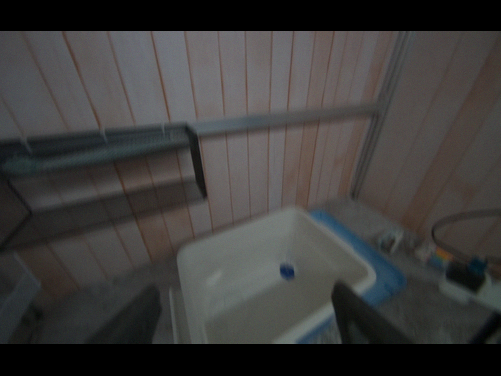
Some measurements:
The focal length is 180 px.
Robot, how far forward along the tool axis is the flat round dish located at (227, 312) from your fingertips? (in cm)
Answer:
Estimated 19.9 cm.
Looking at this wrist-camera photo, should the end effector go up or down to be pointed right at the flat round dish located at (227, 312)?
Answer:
That's a move down.
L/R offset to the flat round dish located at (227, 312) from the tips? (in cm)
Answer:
It comes to 3.9 cm left.
